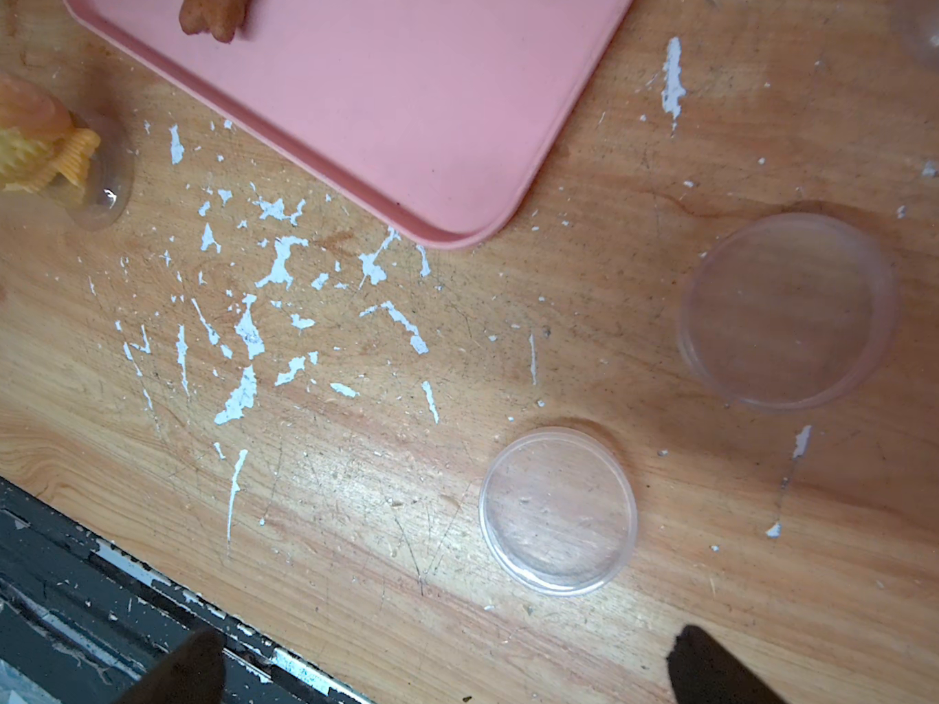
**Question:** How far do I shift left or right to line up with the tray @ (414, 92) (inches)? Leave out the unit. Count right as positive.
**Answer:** -0.7

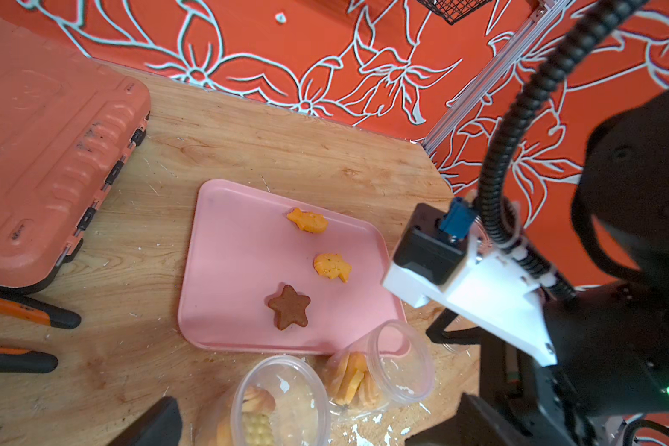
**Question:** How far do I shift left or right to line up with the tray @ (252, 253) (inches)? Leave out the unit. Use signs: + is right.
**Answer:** -3.2

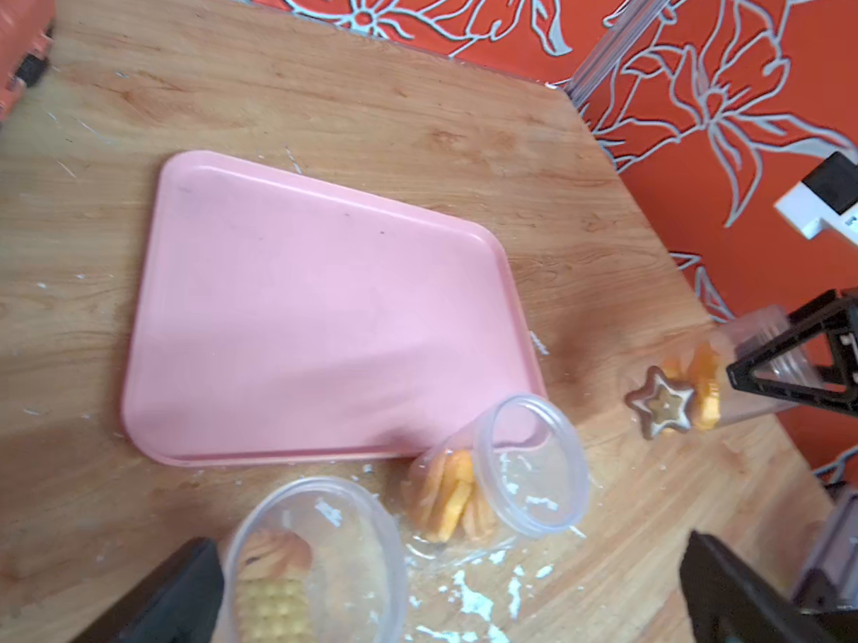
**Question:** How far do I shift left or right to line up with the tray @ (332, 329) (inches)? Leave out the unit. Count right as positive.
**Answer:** -3.3

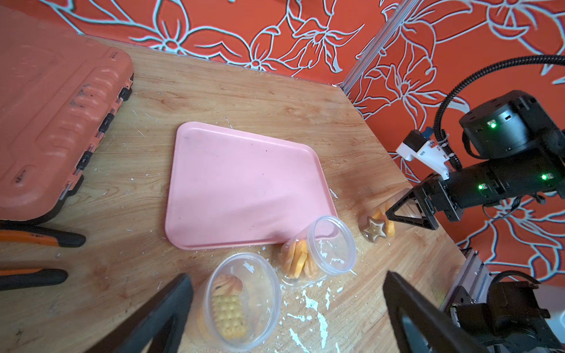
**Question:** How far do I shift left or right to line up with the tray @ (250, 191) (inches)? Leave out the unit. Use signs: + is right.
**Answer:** -2.5

